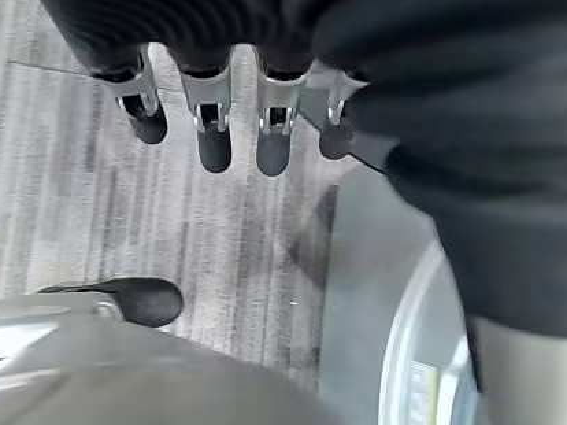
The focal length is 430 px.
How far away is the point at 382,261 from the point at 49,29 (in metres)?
0.473

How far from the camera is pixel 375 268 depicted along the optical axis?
0.446m

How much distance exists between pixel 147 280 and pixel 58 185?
155mm

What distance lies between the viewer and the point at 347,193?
55.1 centimetres

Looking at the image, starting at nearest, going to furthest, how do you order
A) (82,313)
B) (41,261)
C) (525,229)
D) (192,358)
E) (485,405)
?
1. (525,229)
2. (485,405)
3. (192,358)
4. (82,313)
5. (41,261)

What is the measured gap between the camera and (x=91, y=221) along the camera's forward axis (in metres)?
0.505

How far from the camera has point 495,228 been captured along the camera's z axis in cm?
6.4

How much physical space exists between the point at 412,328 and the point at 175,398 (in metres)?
0.286

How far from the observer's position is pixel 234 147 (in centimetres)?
56.1

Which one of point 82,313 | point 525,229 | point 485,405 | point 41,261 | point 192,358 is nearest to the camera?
point 525,229

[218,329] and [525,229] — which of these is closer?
[525,229]

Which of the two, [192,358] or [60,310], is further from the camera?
[60,310]

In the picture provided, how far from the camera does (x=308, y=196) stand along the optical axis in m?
0.583

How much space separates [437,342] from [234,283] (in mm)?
271

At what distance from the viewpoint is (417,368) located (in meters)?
0.366

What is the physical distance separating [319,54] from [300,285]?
0.513 m

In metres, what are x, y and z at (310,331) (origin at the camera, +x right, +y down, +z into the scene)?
(0.034, 0.157, 0.567)

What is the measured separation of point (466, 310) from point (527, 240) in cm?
2.1

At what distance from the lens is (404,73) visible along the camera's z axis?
63mm

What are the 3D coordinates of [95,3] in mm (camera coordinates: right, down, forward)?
(-34, -38, 77)

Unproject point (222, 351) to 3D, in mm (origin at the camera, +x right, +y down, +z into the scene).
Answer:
(-78, 176, 534)

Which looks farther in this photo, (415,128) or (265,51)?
(265,51)

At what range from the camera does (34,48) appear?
50.2 centimetres
